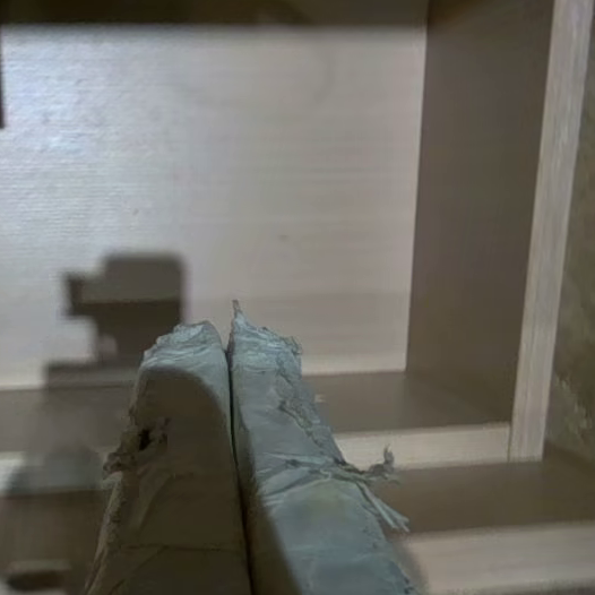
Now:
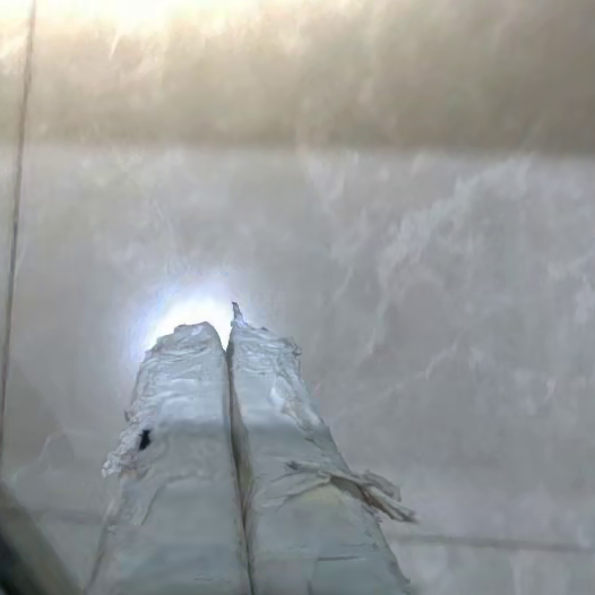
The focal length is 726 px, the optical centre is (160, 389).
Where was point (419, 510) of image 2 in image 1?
hidden
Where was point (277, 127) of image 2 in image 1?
hidden
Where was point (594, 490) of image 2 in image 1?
hidden
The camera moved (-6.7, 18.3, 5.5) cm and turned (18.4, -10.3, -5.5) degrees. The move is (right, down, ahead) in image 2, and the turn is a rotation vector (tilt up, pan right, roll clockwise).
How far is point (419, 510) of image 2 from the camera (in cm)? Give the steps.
Same point in image 1: hidden, so can't triangulate
Depth by eye: about 59.8 cm
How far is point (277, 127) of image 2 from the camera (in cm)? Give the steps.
Same point in image 1: hidden, so can't triangulate
Depth by eye: about 65.3 cm
